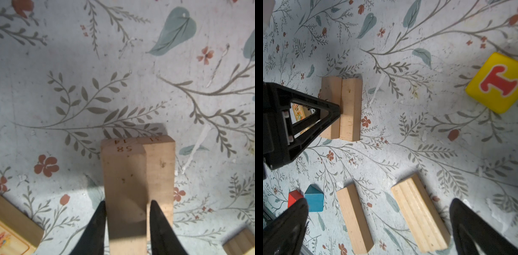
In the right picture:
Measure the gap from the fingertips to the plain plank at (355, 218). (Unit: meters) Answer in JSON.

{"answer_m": 0.109}

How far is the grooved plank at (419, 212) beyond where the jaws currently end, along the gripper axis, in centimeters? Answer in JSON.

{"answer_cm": 2.3}

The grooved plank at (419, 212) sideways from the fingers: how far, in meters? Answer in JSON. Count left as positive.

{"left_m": -0.039}

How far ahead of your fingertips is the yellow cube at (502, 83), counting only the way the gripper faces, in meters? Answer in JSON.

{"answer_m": 0.033}

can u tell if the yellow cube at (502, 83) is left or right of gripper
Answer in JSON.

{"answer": "right"}

